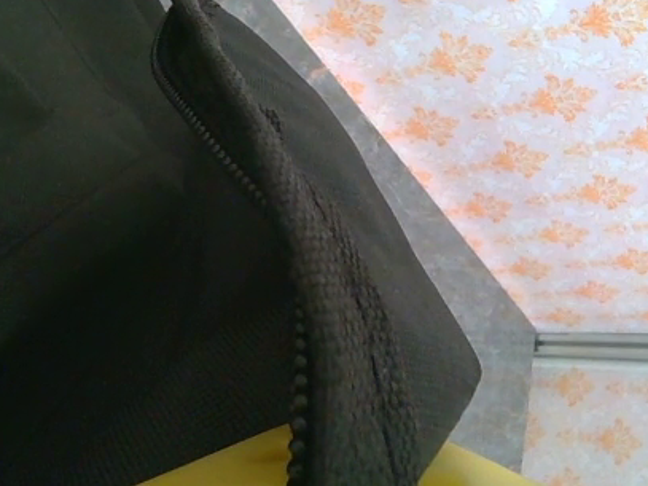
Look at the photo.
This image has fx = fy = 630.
Question: Which is the more distant of the point at (x=543, y=236) and the point at (x=2, y=102)?
Answer: point at (x=543, y=236)

Question: How far off is the point at (x=131, y=115) from whoever took this picture? Give it in mm. Number only.
Answer: 270

Question: what depth is the point at (x=500, y=357) at
Give it in mm. Number only.
Answer: 788

